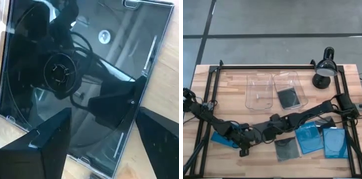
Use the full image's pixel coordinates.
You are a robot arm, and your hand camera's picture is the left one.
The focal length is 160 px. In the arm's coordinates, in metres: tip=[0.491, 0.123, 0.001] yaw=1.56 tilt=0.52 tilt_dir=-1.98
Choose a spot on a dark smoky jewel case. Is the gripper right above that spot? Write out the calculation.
Dark smoky jewel case: pixel (68, 64)
Spot straight below the gripper: (111, 115)
Error right in the picture ≈ -0.034 m
Error up in the picture ≈ 0.035 m
Picture right, in the arm's axes = (cos(yaw), sin(yaw)) = (cos(1.56), sin(1.56)) = (0.011, 1.000)
Picture up, in the arm's axes = (-sin(yaw), cos(yaw)) = (-1.000, 0.011)
Move = error right × picture right + error up × picture up = -0.034 × (0.011, 1.000) + 0.035 × (-1.000, 0.011) = (-0.035, -0.034) m
New position = tip + move = (0.491, 0.123) + (-0.035, -0.034) = (0.456, 0.089) m
Distance to move = √((-0.035)² + (-0.034)²) = 0.049 m
Lined up (within 0.02 m)? 0.049 ≥ 0.02, so no
